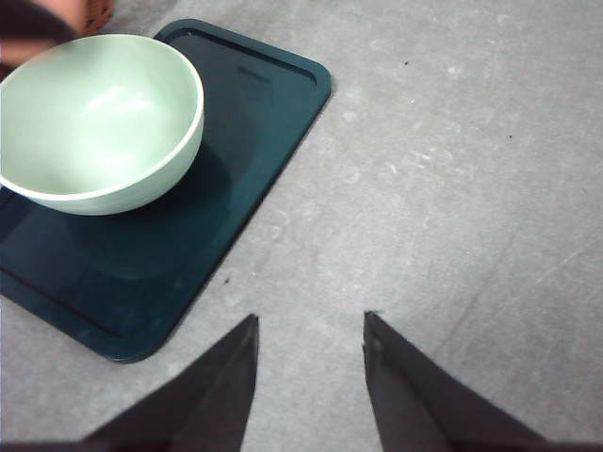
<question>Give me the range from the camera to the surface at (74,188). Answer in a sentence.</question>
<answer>The distance from the camera to the surface at (74,188) is 283 millimeters.</answer>
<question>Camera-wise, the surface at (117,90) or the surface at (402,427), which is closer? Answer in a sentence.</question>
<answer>Between the surface at (117,90) and the surface at (402,427), the one that comes first in depth is the surface at (402,427).</answer>
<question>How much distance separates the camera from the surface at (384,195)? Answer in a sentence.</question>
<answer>The surface at (384,195) has a depth from the camera of 303 millimeters.</answer>
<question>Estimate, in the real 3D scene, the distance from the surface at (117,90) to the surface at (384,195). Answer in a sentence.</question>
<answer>A string stretched from the surface at (117,90) to the surface at (384,195) would measure 204 millimeters.</answer>
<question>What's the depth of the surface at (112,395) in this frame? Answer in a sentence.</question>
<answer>Relative to the camera, the surface at (112,395) sits at a depth of 241 millimeters.</answer>
